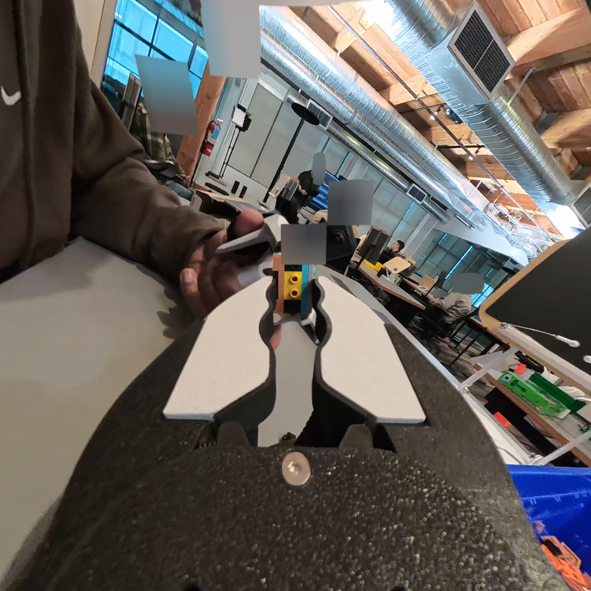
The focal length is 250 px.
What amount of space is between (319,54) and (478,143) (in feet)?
9.548

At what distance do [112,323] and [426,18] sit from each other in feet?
10.214

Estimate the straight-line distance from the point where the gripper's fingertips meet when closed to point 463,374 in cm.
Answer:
467.5

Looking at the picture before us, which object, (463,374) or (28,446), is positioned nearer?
(28,446)

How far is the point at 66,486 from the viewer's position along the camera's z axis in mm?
122

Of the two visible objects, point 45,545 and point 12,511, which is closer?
point 45,545

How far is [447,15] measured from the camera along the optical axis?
200.5 cm

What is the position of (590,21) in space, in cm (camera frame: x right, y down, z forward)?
(232.7, -215.9, 195.3)

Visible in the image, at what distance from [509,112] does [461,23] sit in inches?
41.09

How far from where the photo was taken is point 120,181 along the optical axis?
1.038 feet

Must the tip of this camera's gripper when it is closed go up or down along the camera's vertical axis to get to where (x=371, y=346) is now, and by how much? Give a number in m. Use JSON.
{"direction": "down", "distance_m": 0.026}

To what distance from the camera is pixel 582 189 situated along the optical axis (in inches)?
121.56

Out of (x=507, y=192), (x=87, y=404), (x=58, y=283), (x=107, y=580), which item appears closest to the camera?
(x=107, y=580)

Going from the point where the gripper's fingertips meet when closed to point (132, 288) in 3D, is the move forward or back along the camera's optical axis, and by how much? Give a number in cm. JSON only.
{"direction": "forward", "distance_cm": 13.1}

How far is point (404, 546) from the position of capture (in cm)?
4.1

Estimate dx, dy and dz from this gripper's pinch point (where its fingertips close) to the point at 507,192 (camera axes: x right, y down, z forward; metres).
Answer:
(3.875, -1.880, 4.389)

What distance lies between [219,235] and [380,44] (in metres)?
4.710

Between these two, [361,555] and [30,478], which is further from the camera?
[30,478]

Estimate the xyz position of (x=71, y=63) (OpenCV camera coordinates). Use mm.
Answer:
(-204, -212, 226)

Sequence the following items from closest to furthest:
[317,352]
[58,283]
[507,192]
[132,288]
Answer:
[317,352], [58,283], [132,288], [507,192]

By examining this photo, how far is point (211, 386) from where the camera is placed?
0.230ft

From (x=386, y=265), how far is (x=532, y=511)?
10.486 feet

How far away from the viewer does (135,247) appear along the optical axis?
0.316 meters

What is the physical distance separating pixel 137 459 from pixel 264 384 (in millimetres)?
32

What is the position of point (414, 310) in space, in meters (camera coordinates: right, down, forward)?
(1.721, 0.221, 3.595)

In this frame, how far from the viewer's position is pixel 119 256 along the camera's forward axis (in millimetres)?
316

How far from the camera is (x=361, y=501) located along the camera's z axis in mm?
46
